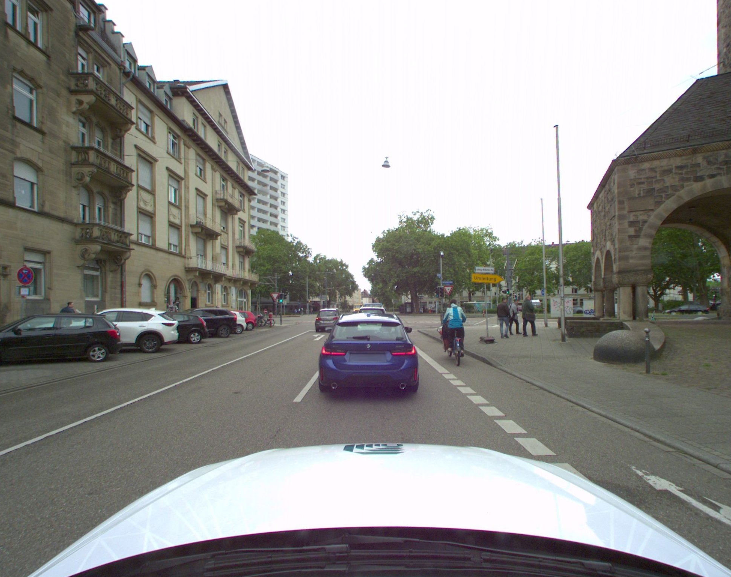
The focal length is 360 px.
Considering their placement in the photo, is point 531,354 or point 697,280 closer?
point 531,354

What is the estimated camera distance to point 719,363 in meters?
7.60

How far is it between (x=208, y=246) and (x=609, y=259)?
30248 millimetres

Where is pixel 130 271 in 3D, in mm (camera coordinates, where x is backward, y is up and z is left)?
(-22016, 961, 14097)

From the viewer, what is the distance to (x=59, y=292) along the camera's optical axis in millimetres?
16944

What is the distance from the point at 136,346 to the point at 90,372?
3.97 m

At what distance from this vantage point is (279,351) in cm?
1343

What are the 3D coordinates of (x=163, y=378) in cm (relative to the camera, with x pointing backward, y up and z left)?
(-853, -212, 477)

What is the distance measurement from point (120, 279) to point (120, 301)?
127 centimetres

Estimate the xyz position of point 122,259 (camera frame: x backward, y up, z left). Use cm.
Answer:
(-2023, 152, 1337)

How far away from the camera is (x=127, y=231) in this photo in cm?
2196

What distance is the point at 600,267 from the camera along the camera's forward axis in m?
18.9

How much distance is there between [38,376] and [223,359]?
4.44 m

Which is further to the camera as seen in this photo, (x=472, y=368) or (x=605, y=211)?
(x=605, y=211)

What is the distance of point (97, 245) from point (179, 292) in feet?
35.3

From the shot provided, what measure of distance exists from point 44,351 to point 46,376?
1.99 metres

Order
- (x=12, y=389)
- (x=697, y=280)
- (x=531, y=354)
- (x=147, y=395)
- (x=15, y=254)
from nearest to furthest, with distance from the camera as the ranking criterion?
1. (x=147, y=395)
2. (x=12, y=389)
3. (x=531, y=354)
4. (x=15, y=254)
5. (x=697, y=280)

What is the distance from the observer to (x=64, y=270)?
1724 centimetres

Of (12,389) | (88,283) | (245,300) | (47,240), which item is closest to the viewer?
(12,389)

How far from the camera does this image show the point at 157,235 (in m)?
25.1

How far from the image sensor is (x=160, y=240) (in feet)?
83.6

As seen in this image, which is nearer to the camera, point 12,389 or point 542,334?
point 12,389

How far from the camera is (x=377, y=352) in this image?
19.2 ft
